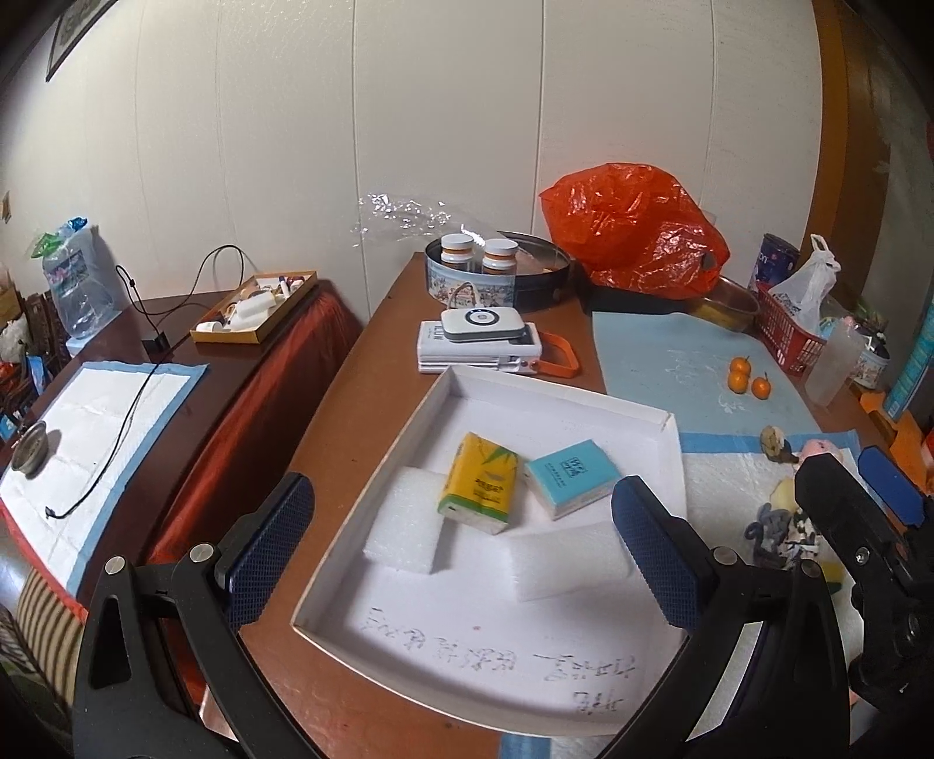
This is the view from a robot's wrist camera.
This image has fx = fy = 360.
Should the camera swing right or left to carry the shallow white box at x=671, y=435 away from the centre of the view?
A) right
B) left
B

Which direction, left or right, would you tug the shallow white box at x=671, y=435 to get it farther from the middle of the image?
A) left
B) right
B

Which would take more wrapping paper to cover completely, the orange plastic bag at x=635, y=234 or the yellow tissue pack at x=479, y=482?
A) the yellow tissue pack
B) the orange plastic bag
B

